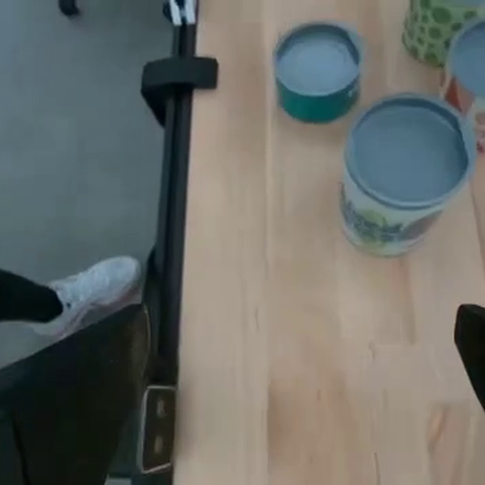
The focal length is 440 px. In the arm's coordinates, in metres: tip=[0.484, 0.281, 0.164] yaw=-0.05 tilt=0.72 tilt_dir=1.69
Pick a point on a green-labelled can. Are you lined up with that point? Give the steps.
Green-labelled can: pixel (319, 49)
Going straight down, the gripper lands at: (325, 372)
Gap right in the image ≈ 0.005 m
Gap up in the image ≈ 0.218 m
Image right, in the arm's axes = (cos(yaw), sin(yaw)) = (cos(-0.05), sin(-0.05)) = (0.999, -0.050)
Image up, in the arm's axes = (-sin(yaw), cos(yaw)) = (0.050, 0.999)
Move = gap right × image right + gap up × image up = 0.005 × (0.999, -0.050) + 0.218 × (0.050, 0.999) = (0.016, 0.218) m
New position = tip + move = (0.484, 0.281) + (0.016, 0.218) = (0.500, 0.499) m
Distance to move = √(0.016² + 0.218²) = 0.219 m
Lined up (within 0.02 m)? 0.219 ≥ 0.02, so no
